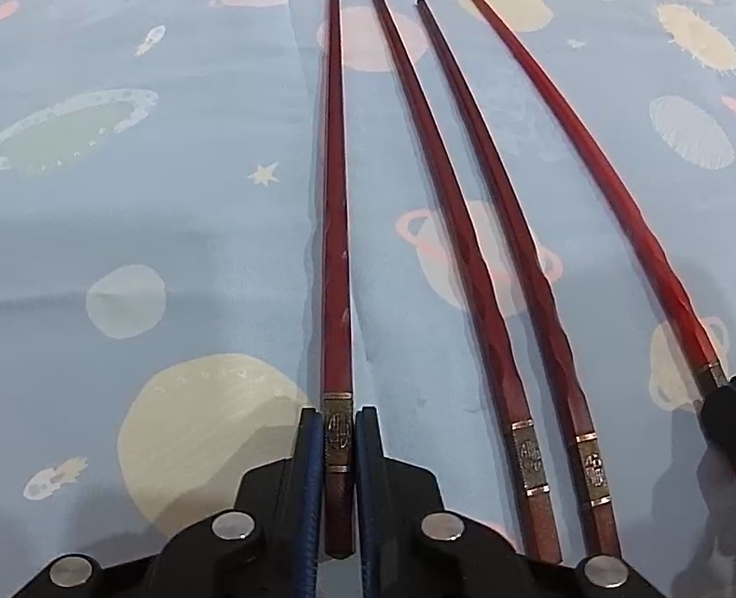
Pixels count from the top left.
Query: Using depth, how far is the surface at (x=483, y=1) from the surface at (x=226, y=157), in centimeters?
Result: Estimated: 16 cm.
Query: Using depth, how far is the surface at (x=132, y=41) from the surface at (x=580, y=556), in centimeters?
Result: Estimated: 25 cm.
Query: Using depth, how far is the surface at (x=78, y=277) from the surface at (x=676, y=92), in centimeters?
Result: Estimated: 27 cm.
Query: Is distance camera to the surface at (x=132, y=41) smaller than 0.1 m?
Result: no
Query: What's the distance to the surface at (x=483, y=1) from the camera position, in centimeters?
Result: 23 cm from the camera.
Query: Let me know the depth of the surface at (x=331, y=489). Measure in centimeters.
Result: Somewhere near 12 cm.
